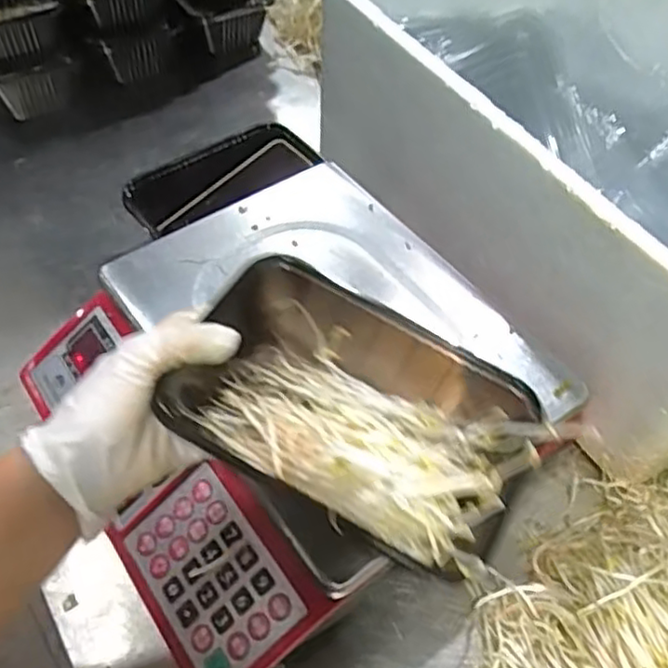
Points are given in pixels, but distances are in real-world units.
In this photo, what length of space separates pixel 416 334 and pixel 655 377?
176 millimetres

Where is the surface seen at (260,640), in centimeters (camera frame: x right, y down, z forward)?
(-4.3, 18.0, 40.0)

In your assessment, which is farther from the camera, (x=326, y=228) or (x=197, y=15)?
(x=197, y=15)

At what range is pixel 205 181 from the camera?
663 mm

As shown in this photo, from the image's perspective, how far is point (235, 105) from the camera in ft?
2.641

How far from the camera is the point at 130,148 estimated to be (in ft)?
2.435

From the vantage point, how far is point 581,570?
455mm

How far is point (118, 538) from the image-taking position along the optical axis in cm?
45.3

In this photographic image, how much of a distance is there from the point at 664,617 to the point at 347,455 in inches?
9.24

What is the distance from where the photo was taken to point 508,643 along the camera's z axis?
453 mm

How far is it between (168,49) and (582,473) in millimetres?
657

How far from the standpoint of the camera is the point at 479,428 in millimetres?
380

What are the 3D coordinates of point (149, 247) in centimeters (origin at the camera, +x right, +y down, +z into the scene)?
(-14.2, -6.6, 52.5)

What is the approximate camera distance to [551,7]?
0.695 metres

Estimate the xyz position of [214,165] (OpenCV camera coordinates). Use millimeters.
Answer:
(-116, -163, 660)

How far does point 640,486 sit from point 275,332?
311mm

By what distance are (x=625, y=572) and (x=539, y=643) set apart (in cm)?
7.3

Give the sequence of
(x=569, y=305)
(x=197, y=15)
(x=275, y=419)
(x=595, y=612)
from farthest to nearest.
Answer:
(x=197, y=15) > (x=569, y=305) > (x=595, y=612) > (x=275, y=419)

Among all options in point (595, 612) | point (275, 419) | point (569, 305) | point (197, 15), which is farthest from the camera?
point (197, 15)

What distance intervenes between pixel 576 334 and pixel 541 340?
0.041 m

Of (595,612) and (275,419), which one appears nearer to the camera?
(275,419)

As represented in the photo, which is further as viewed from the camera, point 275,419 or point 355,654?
point 355,654

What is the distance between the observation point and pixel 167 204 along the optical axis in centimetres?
65.4
